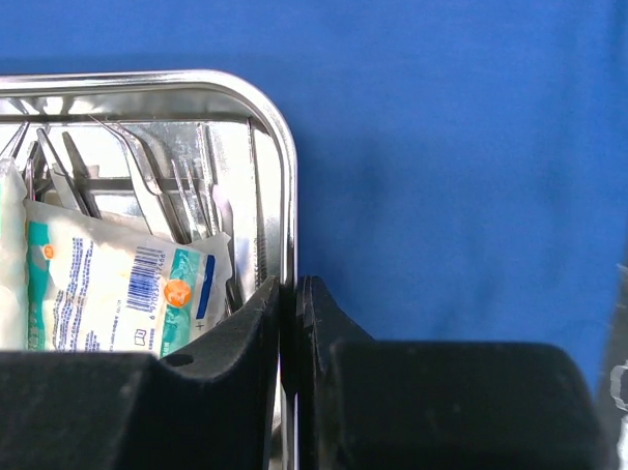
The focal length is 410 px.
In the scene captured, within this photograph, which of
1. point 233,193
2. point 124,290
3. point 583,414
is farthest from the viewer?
point 233,193

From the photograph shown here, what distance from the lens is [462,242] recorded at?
6.38 inches

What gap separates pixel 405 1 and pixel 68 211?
6.02 inches

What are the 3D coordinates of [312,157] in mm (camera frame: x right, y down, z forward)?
(-1, -31, 165)

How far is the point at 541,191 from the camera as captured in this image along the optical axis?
0.156 meters

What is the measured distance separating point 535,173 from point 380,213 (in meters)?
0.061

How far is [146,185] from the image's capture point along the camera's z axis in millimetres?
166

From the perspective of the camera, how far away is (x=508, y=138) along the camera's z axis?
0.156 metres

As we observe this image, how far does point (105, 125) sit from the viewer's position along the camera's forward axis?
16.5 cm

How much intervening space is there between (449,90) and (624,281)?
0.107 meters

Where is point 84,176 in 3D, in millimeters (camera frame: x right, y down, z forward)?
(-95, -24, 168)

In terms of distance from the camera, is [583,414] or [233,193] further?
[233,193]

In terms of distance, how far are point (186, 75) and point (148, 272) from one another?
67 millimetres

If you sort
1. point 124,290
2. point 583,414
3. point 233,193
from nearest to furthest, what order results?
point 583,414 < point 124,290 < point 233,193

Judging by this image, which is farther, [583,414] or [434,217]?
[434,217]

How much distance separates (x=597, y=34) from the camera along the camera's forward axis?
146mm

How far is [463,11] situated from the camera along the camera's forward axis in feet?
0.503

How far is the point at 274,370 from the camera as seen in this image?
0.121 meters

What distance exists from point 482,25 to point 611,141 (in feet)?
0.211

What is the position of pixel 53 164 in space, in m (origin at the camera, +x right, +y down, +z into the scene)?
(-0.108, -0.029, 0.168)

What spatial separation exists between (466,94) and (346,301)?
3.71 inches

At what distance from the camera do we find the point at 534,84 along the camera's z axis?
6.01 inches

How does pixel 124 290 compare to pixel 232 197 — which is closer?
pixel 124 290
